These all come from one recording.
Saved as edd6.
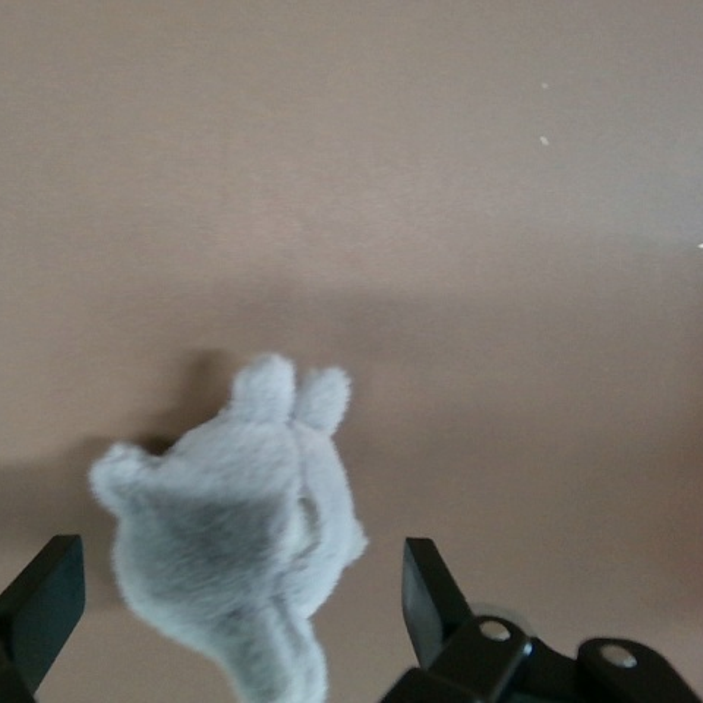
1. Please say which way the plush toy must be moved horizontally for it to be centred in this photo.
right
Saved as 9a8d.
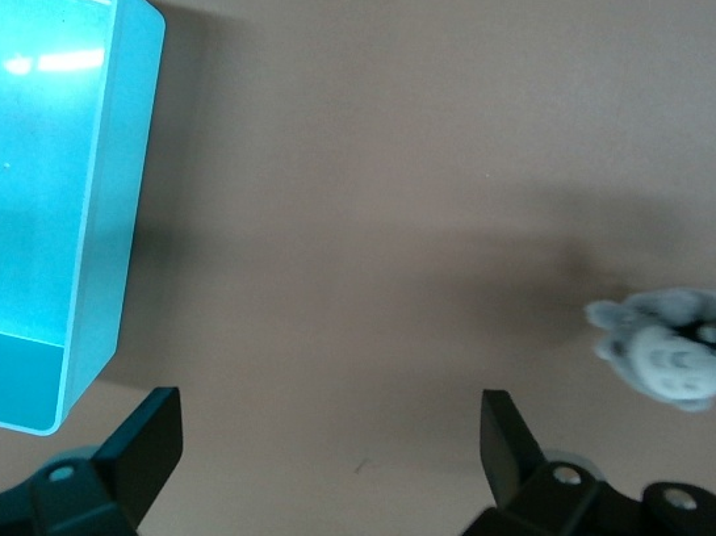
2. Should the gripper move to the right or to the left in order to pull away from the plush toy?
left
